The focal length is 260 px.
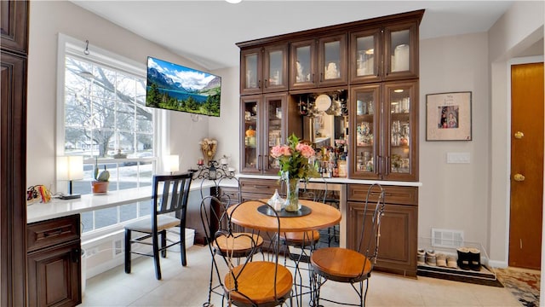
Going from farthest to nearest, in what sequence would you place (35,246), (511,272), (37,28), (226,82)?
1. (226,82)
2. (511,272)
3. (37,28)
4. (35,246)

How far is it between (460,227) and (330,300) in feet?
6.55

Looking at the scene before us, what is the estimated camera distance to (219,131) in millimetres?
4301

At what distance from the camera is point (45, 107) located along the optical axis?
228cm

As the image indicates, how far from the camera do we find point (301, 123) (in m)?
3.50

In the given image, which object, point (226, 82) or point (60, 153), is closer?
point (60, 153)

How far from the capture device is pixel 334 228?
302 cm

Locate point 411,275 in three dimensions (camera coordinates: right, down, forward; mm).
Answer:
(1426, 1242, 2648)

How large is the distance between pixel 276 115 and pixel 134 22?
6.20 ft

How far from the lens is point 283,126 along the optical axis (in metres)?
3.24

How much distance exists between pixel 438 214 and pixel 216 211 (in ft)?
9.13

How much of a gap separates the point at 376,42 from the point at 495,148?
69.0 inches

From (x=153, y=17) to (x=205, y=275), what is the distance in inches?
108

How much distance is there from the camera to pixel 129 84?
10.2ft

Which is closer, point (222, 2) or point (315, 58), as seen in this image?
point (222, 2)

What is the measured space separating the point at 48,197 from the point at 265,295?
2.05m

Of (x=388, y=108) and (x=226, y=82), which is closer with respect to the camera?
(x=388, y=108)

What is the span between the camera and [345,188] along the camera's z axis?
9.36 feet

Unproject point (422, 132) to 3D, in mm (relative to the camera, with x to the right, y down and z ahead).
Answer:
(1849, -257, 3182)

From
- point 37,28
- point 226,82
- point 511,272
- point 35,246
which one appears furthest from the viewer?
point 226,82

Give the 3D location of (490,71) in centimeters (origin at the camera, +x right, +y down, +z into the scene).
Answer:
(243, -92, 288)

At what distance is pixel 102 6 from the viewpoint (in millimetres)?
2520

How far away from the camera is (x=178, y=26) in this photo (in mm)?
2910
